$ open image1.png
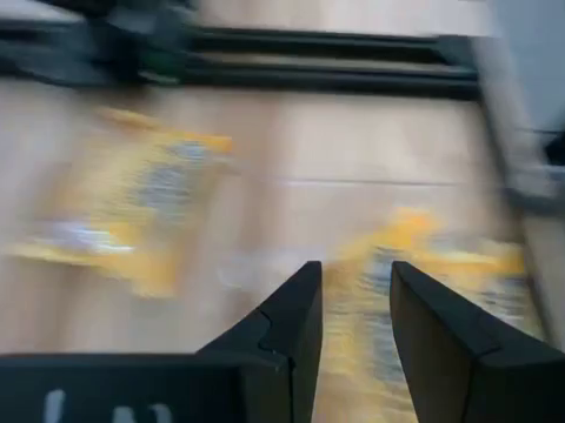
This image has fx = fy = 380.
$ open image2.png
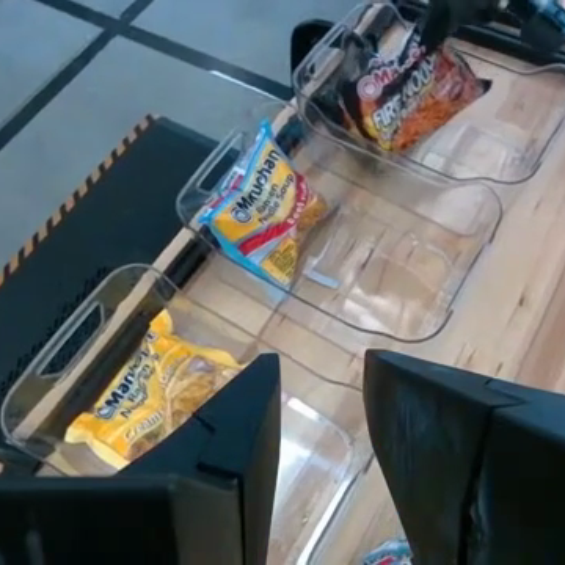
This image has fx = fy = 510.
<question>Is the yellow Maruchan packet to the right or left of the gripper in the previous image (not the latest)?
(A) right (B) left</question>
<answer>B</answer>
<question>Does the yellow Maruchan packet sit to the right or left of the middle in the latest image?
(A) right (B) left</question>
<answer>B</answer>
